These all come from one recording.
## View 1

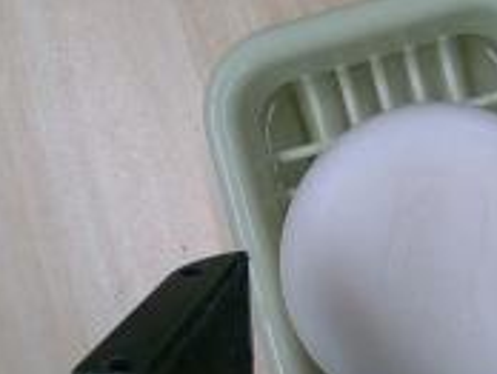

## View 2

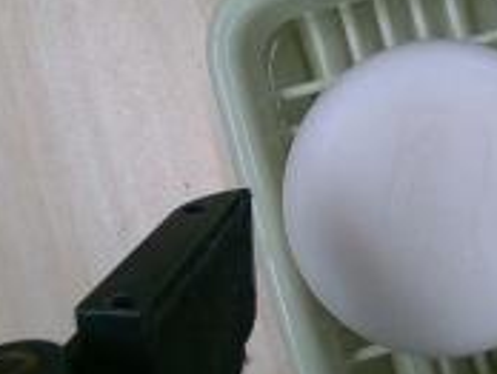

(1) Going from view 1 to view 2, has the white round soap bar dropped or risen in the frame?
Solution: risen
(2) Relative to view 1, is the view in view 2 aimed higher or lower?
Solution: lower
